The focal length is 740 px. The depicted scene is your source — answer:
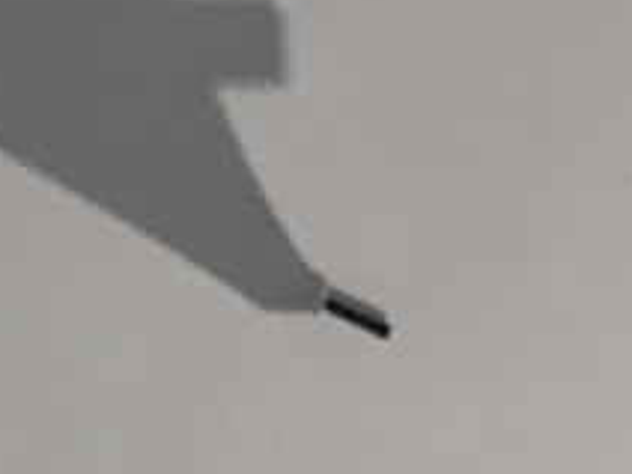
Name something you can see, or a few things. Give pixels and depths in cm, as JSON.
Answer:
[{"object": "bolt", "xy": [347, 314], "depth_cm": 16.2}]

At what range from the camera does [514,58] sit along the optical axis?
0.149 metres

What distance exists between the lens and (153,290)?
0.172 meters

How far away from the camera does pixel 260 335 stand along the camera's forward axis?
171mm

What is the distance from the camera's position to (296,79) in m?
0.156
